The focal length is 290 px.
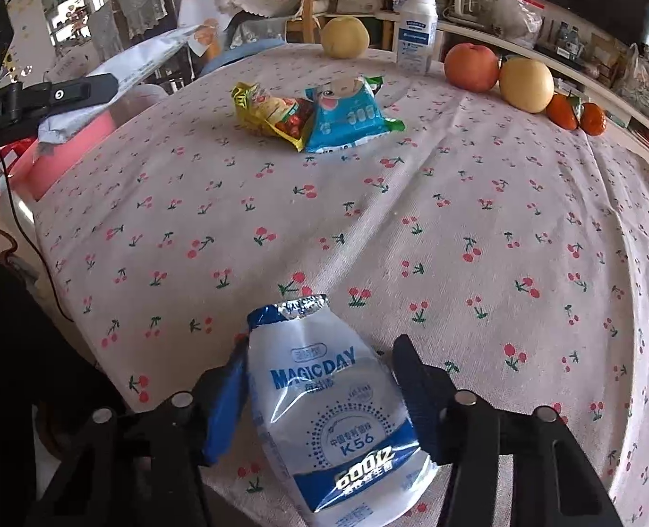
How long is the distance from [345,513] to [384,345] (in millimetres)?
75

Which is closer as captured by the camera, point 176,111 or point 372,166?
point 372,166

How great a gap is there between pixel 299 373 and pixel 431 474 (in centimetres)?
6.6

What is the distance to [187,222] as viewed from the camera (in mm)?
180

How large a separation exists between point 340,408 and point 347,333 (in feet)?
0.099

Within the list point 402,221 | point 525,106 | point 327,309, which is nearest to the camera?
point 327,309

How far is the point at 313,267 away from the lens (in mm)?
152

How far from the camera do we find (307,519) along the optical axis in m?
0.069

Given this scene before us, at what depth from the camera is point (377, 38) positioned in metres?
1.158

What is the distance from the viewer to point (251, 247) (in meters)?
0.163

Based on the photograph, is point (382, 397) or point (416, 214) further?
point (416, 214)

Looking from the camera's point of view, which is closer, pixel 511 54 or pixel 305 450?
pixel 305 450

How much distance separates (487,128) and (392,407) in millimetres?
280

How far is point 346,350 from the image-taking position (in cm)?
10.5

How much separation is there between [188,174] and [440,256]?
0.200m

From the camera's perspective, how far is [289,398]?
9.0cm

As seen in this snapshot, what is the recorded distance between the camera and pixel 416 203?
0.177 meters

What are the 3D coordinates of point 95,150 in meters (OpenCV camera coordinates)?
(-0.318, -0.159, 0.288)

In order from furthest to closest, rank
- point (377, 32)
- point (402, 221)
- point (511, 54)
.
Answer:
point (377, 32) → point (511, 54) → point (402, 221)

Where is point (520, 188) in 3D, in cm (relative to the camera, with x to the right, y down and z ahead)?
(15.4, -6.0, 18.6)

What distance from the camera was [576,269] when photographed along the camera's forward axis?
140mm

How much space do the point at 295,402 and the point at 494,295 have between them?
4.50 inches

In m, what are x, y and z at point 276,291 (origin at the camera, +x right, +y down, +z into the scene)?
(-0.024, 0.014, 0.145)
